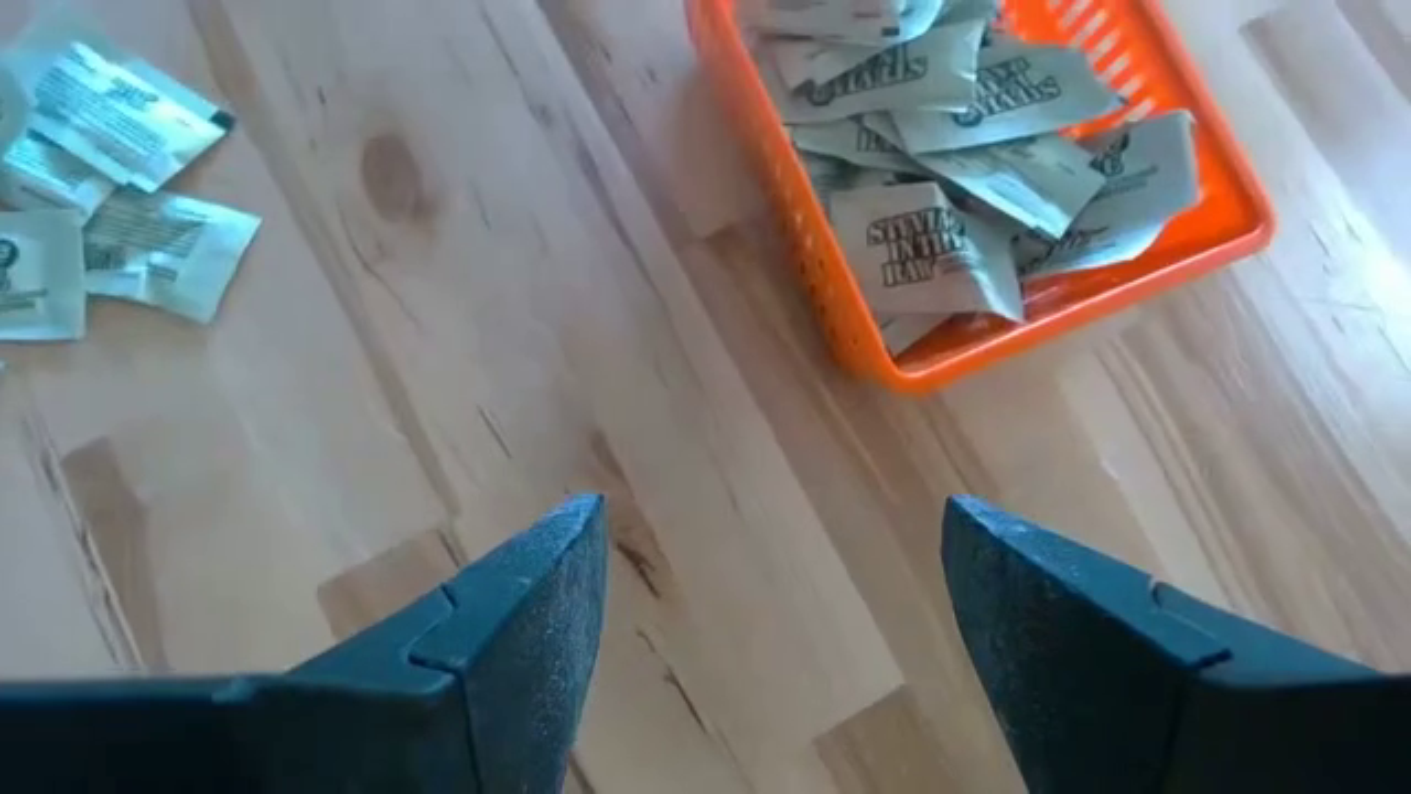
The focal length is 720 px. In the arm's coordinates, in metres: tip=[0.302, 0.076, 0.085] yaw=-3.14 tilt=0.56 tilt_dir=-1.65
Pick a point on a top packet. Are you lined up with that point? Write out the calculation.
Top packet: pixel (120, 113)
Going straight down, the gripper lands at: (733, 533)
Error right in the image ≈ -0.182 m
Error up in the image ≈ 0.118 m
Image right, in the arm's axes = (cos(yaw), sin(yaw)) = (cos(-3.14), sin(-3.14)) = (-1.000, -0.002)
Image up, in the arm's axes = (-sin(yaw), cos(yaw)) = (0.002, -1.000)
Move = error right × image right + error up × image up = -0.182 × (-1.000, -0.002) + 0.118 × (0.002, -1.000) = (0.182, -0.118) m
New position = tip + move = (0.302, 0.076) + (0.182, -0.118) = (0.484, -0.042) m
Length of the move = √(0.182² + (-0.118)²) = 0.217 m
Lined up (within 0.02 m)? 0.217 ≥ 0.02, so no
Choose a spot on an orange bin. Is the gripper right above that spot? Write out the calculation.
Orange bin: pixel (1081, 298)
Going straight down, the gripper lands at: (733, 533)
Error right in the image ≈ 0.080 m
Error up in the image ≈ 0.055 m
Image right, in the arm's axes = (cos(yaw), sin(yaw)) = (cos(-3.14), sin(-3.14)) = (-1.000, -0.002)
Image up, in the arm's axes = (-sin(yaw), cos(yaw)) = (0.002, -1.000)
Move = error right × image right + error up × image up = 0.080 × (-1.000, -0.002) + 0.055 × (0.002, -1.000) = (-0.080, -0.055) m
New position = tip + move = (0.302, 0.076) + (-0.080, -0.055) = (0.222, 0.021) m
Length of the move = √((-0.080)² + (-0.055)²) = 0.097 m
Lined up (within 0.02 m)? 0.097 ≥ 0.02, so no
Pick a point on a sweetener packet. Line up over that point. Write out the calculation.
Sweetener packet: pixel (929, 256)
Going straight down, the gripper lands at: (733, 533)
Error right in the image ≈ 0.049 m
Error up in the image ≈ 0.072 m
Image right, in the arm's axes = (cos(yaw), sin(yaw)) = (cos(-3.14), sin(-3.14)) = (-1.000, -0.002)
Image up, in the arm's axes = (-sin(yaw), cos(yaw)) = (0.002, -1.000)
Move = error right × image right + error up × image up = 0.049 × (-1.000, -0.002) + 0.072 × (0.002, -1.000) = (-0.049, -0.072) m
New position = tip + move = (0.302, 0.076) + (-0.049, -0.072) = (0.253, 0.004) m
Length of the move = √((-0.049)² + (-0.072)²) = 0.087 m
Lined up already (within 0.02 m)? 0.087 ≥ 0.02, so no
